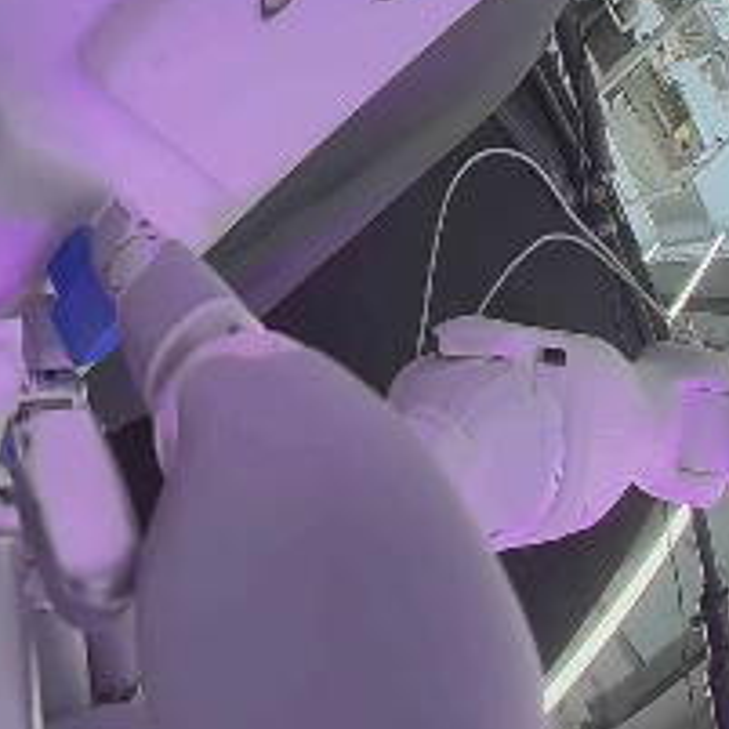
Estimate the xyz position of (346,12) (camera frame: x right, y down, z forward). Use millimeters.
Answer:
(0, -85, 139)

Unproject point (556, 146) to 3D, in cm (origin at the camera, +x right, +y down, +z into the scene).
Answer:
(30.3, -25.5, 72.5)

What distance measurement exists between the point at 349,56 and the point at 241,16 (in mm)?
78

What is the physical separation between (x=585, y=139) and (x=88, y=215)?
706 mm

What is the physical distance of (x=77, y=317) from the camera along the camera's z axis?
11.6 cm

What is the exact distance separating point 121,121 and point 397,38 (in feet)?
0.420

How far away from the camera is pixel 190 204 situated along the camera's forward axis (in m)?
0.173

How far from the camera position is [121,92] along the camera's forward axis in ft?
0.291

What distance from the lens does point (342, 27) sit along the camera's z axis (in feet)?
0.480

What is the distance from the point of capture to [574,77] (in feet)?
2.066

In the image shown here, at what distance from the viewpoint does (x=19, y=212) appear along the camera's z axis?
0.093 m

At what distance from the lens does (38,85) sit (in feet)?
0.247

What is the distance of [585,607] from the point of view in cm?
130.8

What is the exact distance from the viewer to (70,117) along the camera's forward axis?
89 mm

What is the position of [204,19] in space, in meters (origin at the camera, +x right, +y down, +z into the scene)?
(-0.030, -0.061, 0.093)
